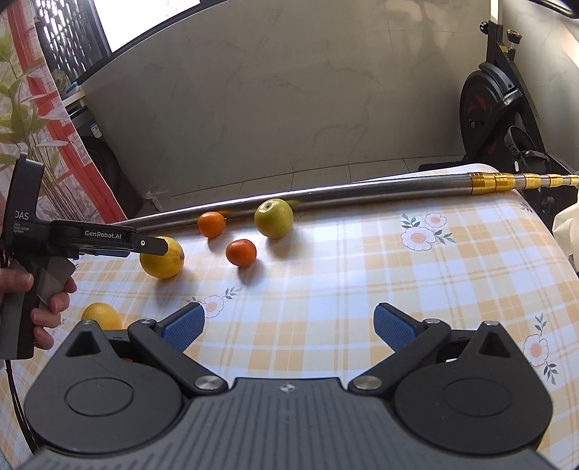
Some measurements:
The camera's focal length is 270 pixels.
> So how far away from us is point column 450, row 105 in this picture? Tell me briefly.
1.030 m, roughly.
> 0.1 m — is point column 317, row 339 closer than that to the camera?
no
> Between point column 333, row 37 and point column 338, row 298, what's closest to the camera? Tell me briefly.
It looks like point column 338, row 298 is nearer.
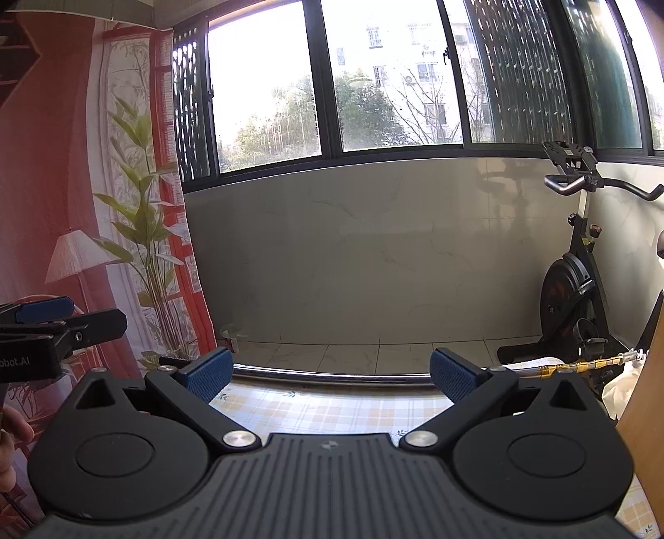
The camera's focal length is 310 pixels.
> So how far away from us is point column 559, row 293 in this picture? Tell me briefly.
1.096 m, roughly.
> 4 m — is point column 496, row 345 closer than that to the camera?
yes
> Between point column 428, row 294 and point column 203, row 416, what's closest to the camera? Tell me briefly.
It looks like point column 203, row 416 is nearer.
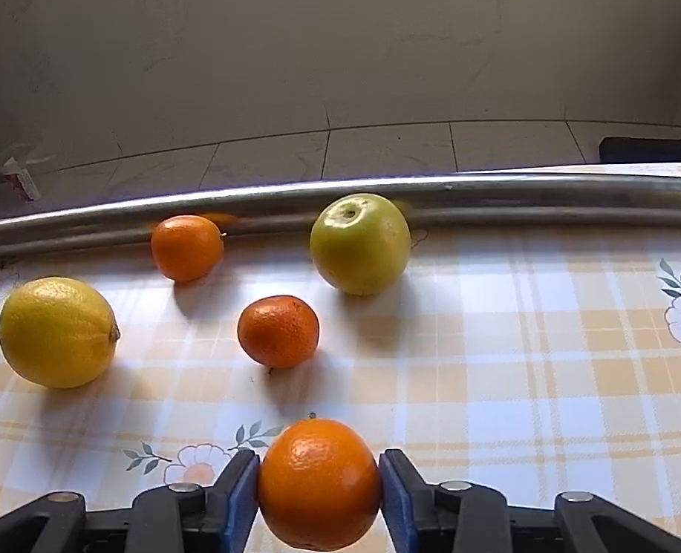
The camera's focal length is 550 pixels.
> So how far away from us is point column 186, row 111 in this picture? Tell me briefly.
1.350 m, roughly.
> 0.1 m — is point column 253, row 401 closer than that to the camera?
no
> Between point column 142, row 529 and point column 113, row 181, what's closest to the camera? Tell me briefly.
It looks like point column 142, row 529 is nearer.
